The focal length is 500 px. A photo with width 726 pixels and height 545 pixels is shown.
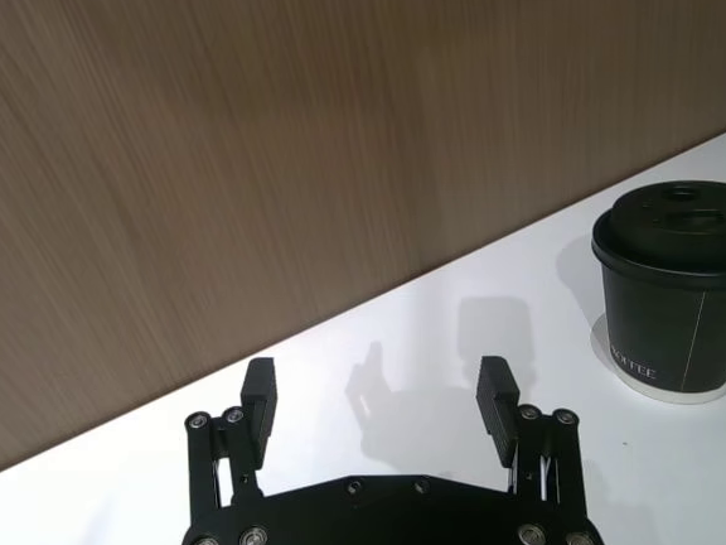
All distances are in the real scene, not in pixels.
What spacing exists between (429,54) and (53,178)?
0.908 feet

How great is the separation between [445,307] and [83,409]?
0.287m

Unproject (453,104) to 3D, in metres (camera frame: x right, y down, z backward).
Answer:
(0.074, -0.139, -0.409)

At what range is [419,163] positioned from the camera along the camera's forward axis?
41.5cm

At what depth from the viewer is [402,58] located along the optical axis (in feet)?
1.224

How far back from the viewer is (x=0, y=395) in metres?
0.330

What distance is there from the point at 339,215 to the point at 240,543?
1.002 ft

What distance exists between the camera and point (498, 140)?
44.5 cm

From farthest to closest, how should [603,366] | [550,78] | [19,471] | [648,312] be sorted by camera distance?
[550,78] > [19,471] > [603,366] > [648,312]

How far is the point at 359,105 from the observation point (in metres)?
0.372

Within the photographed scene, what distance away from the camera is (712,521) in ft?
0.732

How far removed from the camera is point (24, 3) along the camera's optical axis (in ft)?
0.857

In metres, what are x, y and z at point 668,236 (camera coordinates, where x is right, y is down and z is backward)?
(0.145, -0.017, -0.234)

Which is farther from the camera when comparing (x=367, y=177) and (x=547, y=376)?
(x=367, y=177)

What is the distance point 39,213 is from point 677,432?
0.389m

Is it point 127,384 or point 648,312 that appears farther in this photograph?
point 127,384

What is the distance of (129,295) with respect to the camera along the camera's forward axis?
0.345 metres

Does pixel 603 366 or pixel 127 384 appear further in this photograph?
pixel 127 384

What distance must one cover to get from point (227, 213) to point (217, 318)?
84 mm

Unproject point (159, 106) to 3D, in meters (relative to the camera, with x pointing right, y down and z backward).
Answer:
(-0.128, -0.105, -0.310)

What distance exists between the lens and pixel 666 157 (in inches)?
22.30

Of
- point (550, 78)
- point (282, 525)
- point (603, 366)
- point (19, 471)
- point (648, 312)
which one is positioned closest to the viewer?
point (282, 525)

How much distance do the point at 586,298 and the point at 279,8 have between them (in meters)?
0.302
